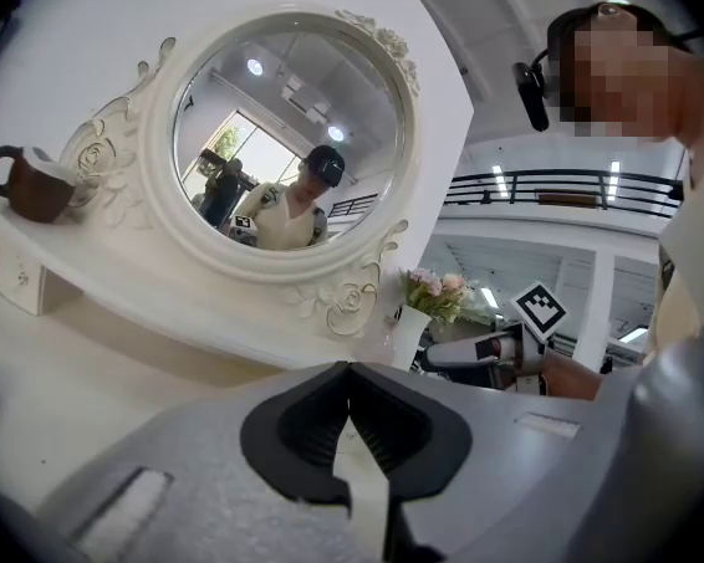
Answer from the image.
(1) Estimate the distance between the camera and pixel (406, 338). (in m) Reply in plain English.
Solution: That's 0.44 meters.
(2) Report the depth value at pixel (452, 206). (in m) Reply in plain English.
Solution: Roughly 2.61 meters from the viewpoint.
(3) Estimate depth: pixel (489, 267). (in m) Reply in plain English.
Solution: 3.09 meters.
